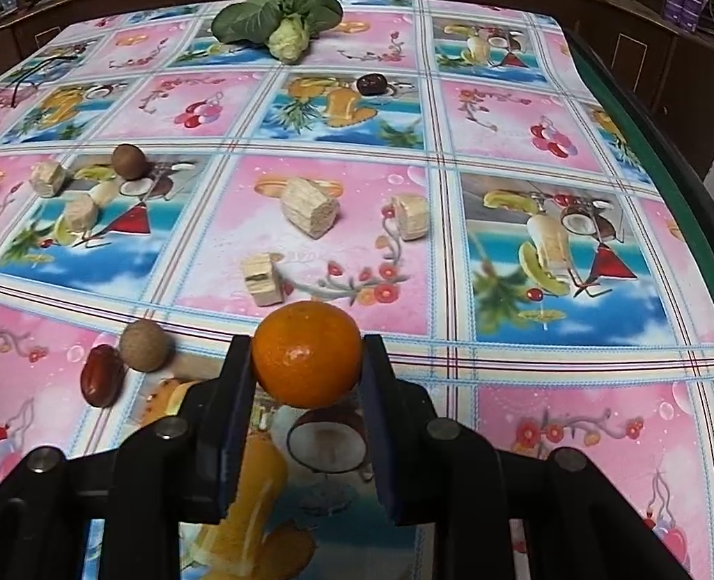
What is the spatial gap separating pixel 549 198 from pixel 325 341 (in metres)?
0.212

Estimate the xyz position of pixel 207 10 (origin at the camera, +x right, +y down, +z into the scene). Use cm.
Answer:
(-19.4, -37.3, 46.1)

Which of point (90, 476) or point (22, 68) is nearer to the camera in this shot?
point (90, 476)

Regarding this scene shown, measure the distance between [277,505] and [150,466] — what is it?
0.300ft

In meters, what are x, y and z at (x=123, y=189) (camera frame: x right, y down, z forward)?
(-0.155, -0.065, 0.251)

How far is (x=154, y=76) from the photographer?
370 millimetres

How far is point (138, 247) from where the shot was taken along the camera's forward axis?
21.9 centimetres

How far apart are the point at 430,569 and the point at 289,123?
29.3 cm

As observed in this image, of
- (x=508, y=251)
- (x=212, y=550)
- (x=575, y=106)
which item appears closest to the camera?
(x=212, y=550)

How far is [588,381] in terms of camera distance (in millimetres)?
177

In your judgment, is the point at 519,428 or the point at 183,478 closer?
the point at 183,478

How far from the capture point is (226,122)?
301 millimetres

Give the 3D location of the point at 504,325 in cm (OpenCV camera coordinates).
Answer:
(7.1, 1.8, 19.7)

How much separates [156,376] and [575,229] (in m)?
0.245

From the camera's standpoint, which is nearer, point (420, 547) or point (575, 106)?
point (420, 547)

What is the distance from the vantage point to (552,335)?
19.3 cm

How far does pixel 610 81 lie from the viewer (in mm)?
385

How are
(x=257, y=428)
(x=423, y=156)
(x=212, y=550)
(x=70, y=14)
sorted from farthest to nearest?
(x=70, y=14) → (x=423, y=156) → (x=257, y=428) → (x=212, y=550)

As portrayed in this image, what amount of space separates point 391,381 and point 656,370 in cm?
16.8

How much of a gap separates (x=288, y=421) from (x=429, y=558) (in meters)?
0.078

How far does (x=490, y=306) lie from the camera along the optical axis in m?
0.204

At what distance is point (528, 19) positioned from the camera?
43.5 centimetres

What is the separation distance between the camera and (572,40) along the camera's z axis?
45.8 cm
